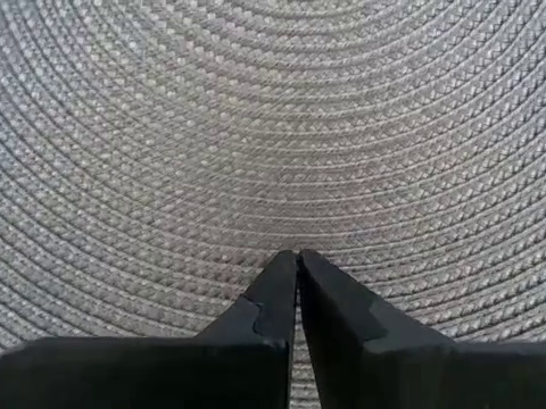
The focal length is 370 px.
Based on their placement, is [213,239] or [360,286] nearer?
[360,286]

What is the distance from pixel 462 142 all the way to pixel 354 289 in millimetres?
61

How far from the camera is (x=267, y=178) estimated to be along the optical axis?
111mm

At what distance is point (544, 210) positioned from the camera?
0.357 ft

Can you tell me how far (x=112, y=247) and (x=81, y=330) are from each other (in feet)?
0.086

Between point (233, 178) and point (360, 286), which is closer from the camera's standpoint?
point (360, 286)

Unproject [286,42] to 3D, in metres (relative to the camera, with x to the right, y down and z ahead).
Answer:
(0.004, -0.049, 0.111)

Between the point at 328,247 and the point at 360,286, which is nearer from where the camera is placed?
the point at 360,286

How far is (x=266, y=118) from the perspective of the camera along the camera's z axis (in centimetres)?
11.2

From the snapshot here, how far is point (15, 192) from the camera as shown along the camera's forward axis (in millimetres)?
107

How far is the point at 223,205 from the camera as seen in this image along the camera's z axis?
0.111 meters

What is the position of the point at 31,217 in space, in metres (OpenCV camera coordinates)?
(-0.073, 0.004, 0.107)

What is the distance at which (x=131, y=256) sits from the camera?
0.110 meters

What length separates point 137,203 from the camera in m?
0.110

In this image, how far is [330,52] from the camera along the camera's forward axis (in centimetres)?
11.1

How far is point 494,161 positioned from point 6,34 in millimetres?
151

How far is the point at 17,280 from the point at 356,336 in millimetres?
101

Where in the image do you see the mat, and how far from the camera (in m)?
(257, 135), 0.111 m
